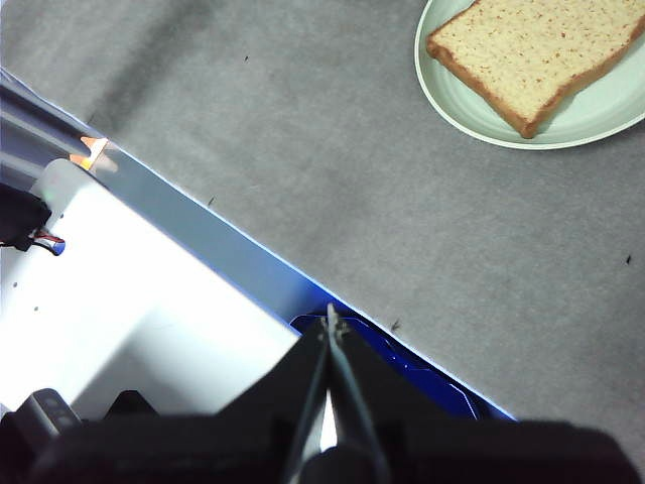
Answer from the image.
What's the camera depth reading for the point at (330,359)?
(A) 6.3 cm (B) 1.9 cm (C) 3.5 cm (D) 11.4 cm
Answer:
D
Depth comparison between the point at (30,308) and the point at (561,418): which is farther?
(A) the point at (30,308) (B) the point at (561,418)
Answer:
A
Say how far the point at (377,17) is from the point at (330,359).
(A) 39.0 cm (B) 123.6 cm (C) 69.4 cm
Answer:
A
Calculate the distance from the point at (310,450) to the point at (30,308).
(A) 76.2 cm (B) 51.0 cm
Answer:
B
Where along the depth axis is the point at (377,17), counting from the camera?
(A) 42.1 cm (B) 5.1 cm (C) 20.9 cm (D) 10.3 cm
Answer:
A
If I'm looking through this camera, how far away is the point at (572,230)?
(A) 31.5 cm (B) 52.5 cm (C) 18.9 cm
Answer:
A
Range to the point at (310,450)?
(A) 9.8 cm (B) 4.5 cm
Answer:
A
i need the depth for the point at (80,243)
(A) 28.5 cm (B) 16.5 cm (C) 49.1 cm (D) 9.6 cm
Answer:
C
